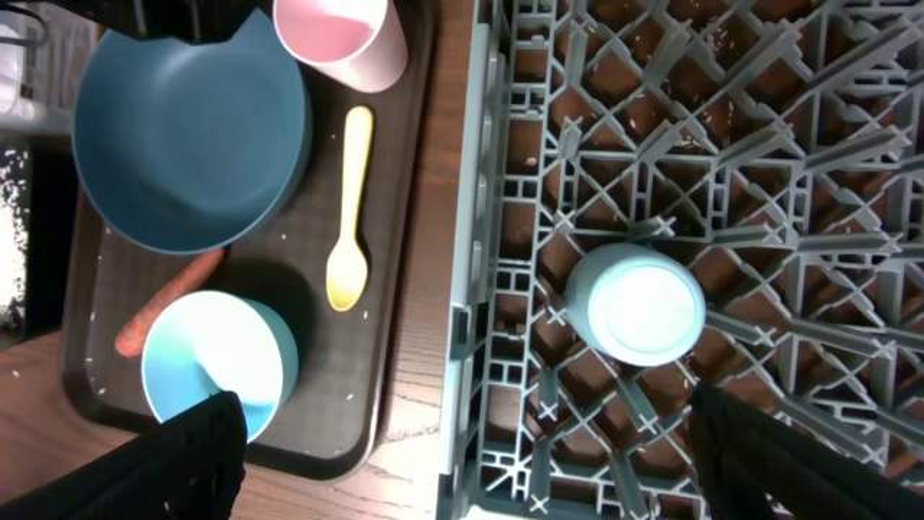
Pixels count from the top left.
Query: Give the distance from the end effector fingertips to the dishwasher rack at (465, 174).
Result: Close to 18.4 cm.
